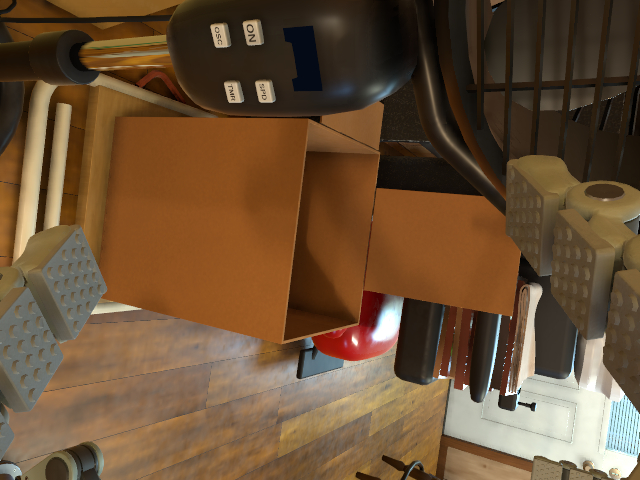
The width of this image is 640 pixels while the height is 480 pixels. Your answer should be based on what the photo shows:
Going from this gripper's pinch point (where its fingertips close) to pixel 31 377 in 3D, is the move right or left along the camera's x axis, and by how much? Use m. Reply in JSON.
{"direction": "left", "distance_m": 0.057}

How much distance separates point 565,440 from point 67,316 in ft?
12.128

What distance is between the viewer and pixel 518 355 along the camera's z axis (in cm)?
128.7

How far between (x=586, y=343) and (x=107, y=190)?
1.244 meters

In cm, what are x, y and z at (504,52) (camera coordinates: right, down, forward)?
(11.0, -11.2, 31.8)

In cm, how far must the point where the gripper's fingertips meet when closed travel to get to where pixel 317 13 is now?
22.2

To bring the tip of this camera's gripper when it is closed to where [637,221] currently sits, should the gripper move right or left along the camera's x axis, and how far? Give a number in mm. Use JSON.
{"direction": "right", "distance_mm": 74}

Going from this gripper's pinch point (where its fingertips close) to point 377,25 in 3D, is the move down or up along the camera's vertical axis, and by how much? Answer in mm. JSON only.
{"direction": "up", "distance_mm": 128}

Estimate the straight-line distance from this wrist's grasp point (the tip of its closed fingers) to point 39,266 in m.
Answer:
0.065

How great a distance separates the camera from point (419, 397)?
304.6 cm

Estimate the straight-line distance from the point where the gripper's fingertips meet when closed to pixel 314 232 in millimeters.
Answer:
946

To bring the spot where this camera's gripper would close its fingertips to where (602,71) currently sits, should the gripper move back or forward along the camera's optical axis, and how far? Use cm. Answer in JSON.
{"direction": "forward", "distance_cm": 8.4}

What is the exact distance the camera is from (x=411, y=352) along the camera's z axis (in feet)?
4.481

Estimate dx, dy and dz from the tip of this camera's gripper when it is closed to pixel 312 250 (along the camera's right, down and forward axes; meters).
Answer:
(-0.009, 0.025, 0.946)

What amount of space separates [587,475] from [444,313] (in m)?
0.917

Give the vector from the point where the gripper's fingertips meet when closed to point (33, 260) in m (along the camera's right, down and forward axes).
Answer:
(-0.063, 0.009, -0.019)

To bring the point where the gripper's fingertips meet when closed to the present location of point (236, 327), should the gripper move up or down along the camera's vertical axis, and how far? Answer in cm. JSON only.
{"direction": "down", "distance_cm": 14.2}

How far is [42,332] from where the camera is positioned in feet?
0.408

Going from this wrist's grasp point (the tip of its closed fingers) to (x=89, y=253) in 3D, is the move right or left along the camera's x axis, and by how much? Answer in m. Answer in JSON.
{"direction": "left", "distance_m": 0.058}

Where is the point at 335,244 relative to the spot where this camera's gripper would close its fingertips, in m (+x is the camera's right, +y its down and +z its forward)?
(0.038, 0.013, 0.921)
